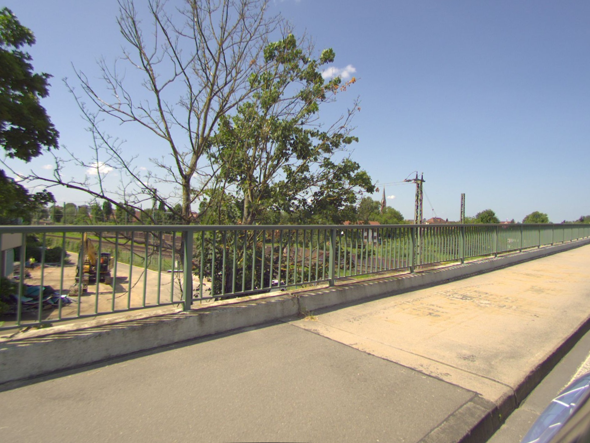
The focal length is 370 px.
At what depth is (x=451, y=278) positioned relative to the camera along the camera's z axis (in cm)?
806

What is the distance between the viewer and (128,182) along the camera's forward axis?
27.9ft

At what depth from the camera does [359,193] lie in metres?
10.4

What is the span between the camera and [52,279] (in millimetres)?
41450

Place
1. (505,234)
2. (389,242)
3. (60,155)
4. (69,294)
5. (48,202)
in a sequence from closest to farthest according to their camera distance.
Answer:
(389,242) < (60,155) < (48,202) < (505,234) < (69,294)

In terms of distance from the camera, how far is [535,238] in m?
13.9

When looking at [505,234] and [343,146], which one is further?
[505,234]

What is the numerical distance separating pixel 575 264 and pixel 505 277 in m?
4.34

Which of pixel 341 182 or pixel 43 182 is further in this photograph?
pixel 341 182

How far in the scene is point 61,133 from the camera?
5828 mm

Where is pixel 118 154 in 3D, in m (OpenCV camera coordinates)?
(-3.37, -1.24, 6.77)

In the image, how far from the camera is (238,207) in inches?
387

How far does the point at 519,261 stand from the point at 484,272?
3190mm

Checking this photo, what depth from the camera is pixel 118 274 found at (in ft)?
157

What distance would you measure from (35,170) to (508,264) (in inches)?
472

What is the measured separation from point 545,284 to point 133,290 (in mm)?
38958

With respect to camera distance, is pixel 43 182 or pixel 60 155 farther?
pixel 60 155

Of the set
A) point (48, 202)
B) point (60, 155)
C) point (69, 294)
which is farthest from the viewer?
point (69, 294)

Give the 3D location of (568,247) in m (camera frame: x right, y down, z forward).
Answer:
(11.85, 1.10, 16.84)

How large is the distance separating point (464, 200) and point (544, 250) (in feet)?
123

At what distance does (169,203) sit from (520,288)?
705cm

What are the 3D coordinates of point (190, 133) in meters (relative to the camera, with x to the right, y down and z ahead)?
(-2.47, -2.00, 8.52)

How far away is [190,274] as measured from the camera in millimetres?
8354
